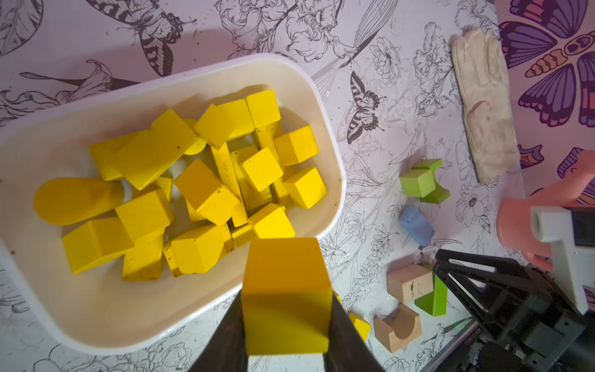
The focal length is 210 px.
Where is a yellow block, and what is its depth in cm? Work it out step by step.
Position in the image: (286, 291)
Endpoints: (241, 297), (332, 294)
Size in the image = √((332 - 241)² + (297 - 294)²) = 91 px
Physical size ≈ 3.2 cm
Distance = focal length · physical size / size in the image = 210 · 3.2 / 91 = 7.4 cm
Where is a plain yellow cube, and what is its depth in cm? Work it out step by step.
Position in the image: (304, 185)
Endpoints: (291, 197), (321, 179)
Size in the image = √((321 - 291)² + (197 - 179)²) = 35 px
Physical size ≈ 3.6 cm
Distance = focal length · physical size / size in the image = 210 · 3.6 / 35 = 21.6 cm
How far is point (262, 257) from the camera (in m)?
0.09
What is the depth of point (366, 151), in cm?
29.7
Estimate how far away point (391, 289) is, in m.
0.31
